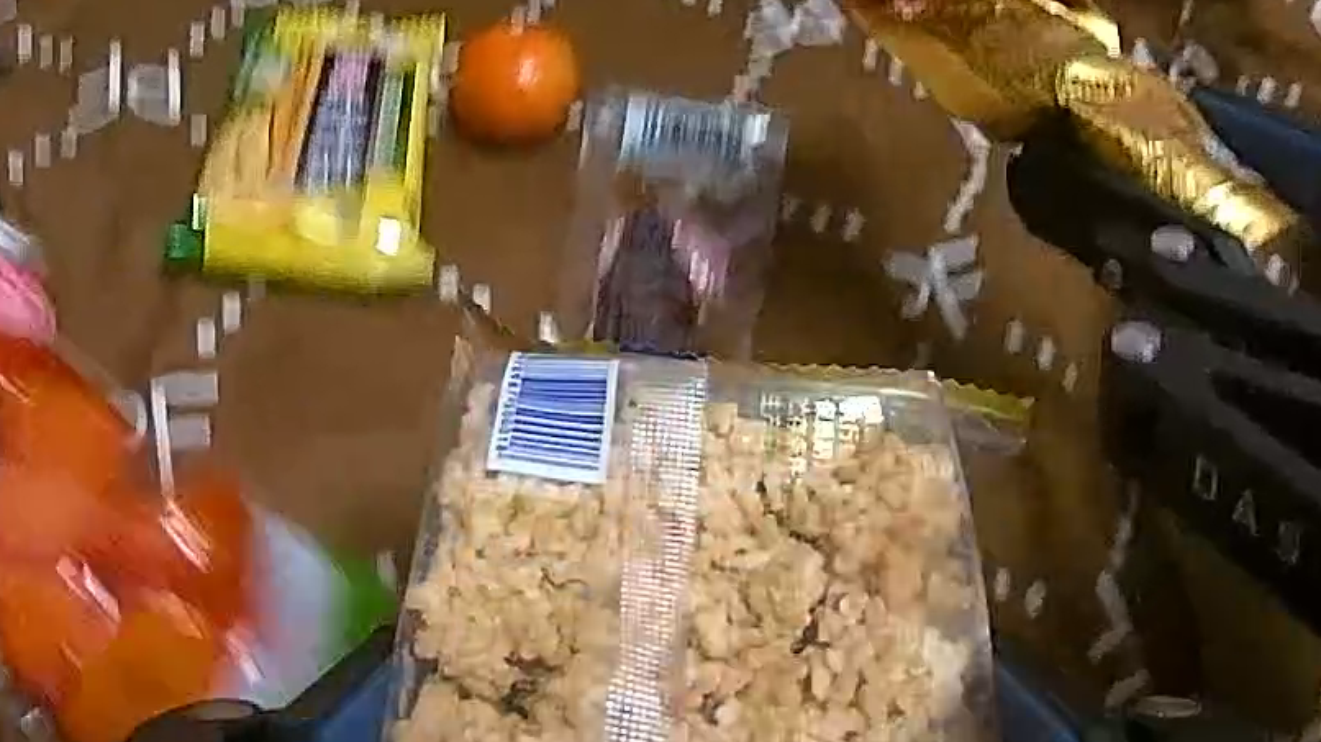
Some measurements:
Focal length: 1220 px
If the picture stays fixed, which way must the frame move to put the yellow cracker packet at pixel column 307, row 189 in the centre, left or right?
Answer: Left.
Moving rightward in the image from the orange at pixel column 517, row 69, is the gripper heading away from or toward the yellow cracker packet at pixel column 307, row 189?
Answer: Away from.
